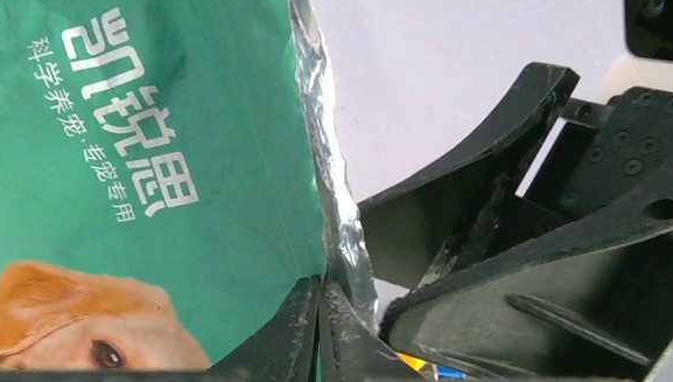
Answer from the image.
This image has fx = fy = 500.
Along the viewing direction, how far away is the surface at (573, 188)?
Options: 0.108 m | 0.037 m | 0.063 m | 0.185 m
0.185 m
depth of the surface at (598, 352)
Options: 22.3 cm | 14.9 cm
14.9 cm
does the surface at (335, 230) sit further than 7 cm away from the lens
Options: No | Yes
Yes
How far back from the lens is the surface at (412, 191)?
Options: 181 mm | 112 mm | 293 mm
181 mm
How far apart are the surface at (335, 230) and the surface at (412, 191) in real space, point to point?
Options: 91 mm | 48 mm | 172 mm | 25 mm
48 mm
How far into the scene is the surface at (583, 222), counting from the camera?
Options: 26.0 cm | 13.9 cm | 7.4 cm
13.9 cm
